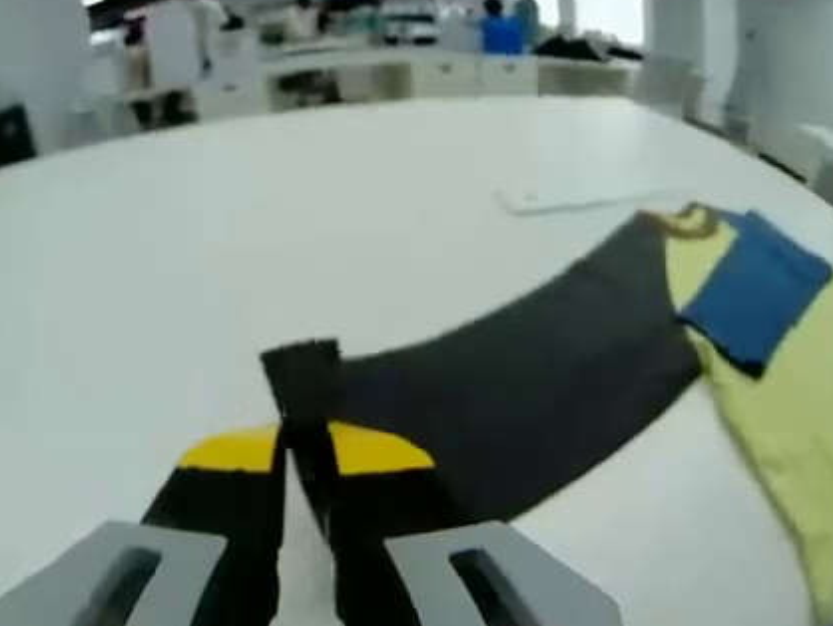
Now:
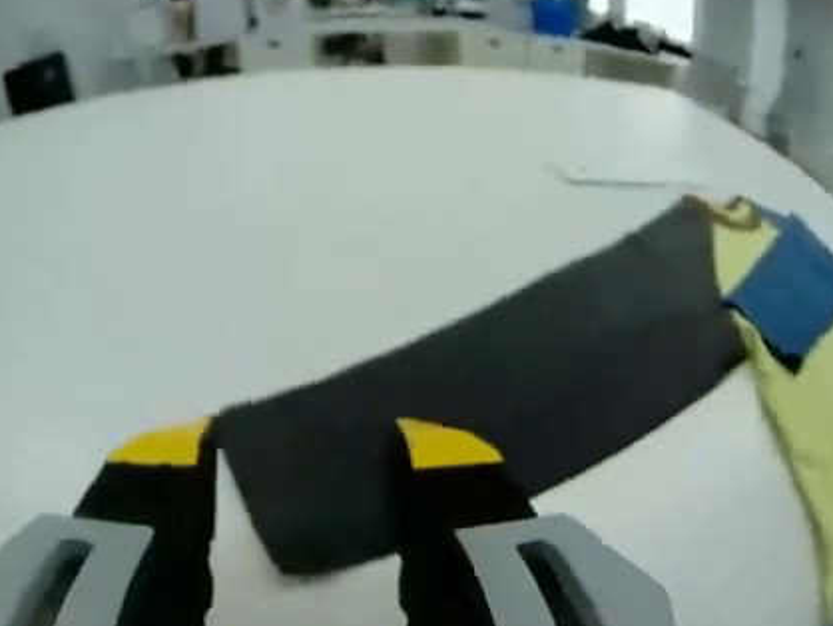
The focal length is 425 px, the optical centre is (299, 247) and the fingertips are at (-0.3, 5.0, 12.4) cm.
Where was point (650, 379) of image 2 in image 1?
[599, 410]
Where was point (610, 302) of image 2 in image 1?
[556, 335]
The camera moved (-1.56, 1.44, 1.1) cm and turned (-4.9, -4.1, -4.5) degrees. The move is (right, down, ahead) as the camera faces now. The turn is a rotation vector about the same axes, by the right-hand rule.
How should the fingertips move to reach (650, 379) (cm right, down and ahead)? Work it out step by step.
Match in image 1: (599, 410)
Lens distortion: too large to triangulate
Depth by eye ~ 15.0 cm
Right of the camera ~ 17.6 cm
Down from the camera ~ 6.6 cm
Offset = (right, down, depth) - fingertips = (17.6, 6.6, 15.0) - (-0.3, 5.0, 12.4) = (17.9, 1.6, 2.6) cm
Is that point where the fingertips would close? no
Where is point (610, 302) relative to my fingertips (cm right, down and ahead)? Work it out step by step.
Match in image 1: (556, 335)
Lens distortion: too large to triangulate
Depth by eye ~ 20.4 cm
Right of the camera ~ 18.8 cm
Down from the camera ~ 3.3 cm
Offset = (right, down, depth) - fingertips = (18.8, 3.3, 20.4) - (-0.3, 5.0, 12.4) = (19.1, -1.7, 8.0) cm
Is that point where the fingertips would close? no
